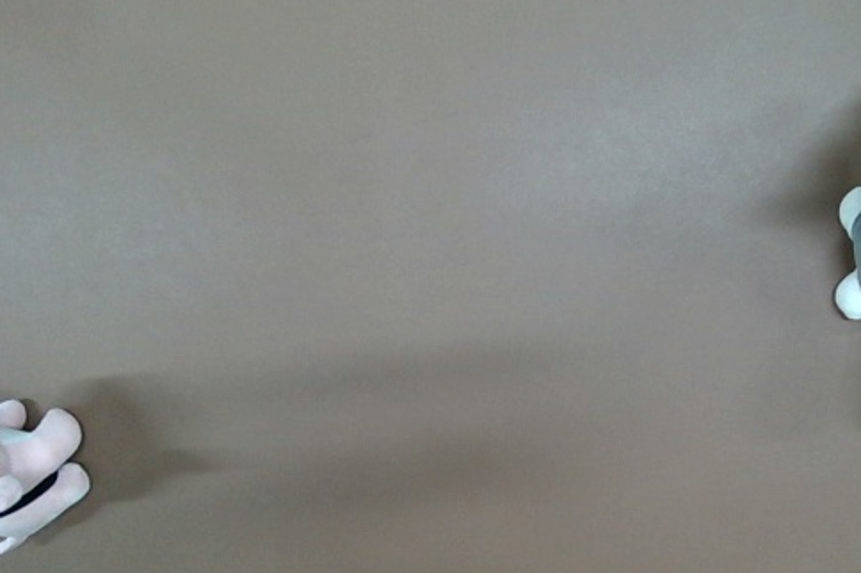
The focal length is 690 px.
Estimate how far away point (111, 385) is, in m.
0.641
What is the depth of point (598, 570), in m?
0.655
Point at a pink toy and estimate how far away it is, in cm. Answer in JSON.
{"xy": [18, 481], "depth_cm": 57.1}
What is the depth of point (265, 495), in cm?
65.5
